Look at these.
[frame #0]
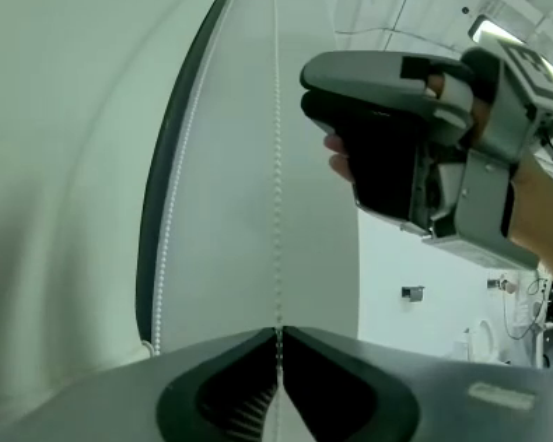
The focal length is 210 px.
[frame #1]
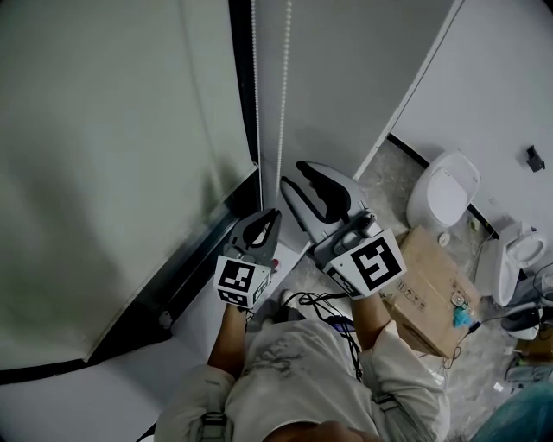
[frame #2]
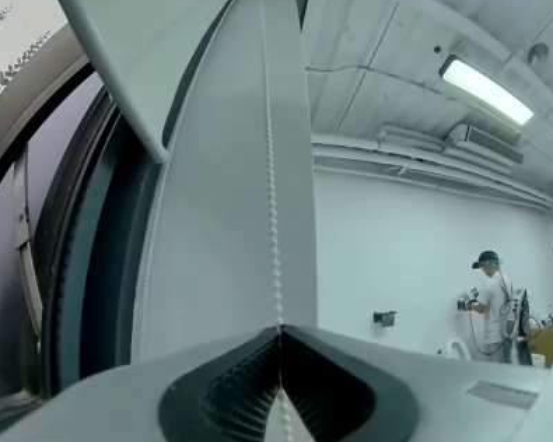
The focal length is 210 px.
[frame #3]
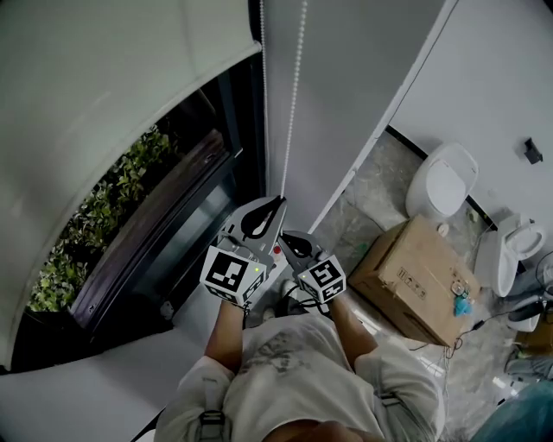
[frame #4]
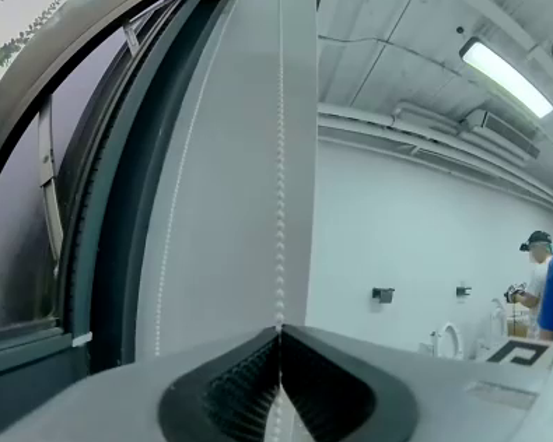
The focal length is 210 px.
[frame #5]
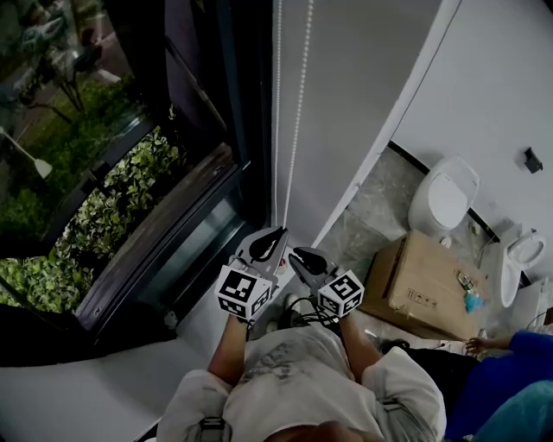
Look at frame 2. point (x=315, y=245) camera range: 27.0 centimetres
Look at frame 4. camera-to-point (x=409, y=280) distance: 179.4 centimetres
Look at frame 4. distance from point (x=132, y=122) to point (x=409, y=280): 224.9 centimetres
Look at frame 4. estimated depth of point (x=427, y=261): 185.5 centimetres
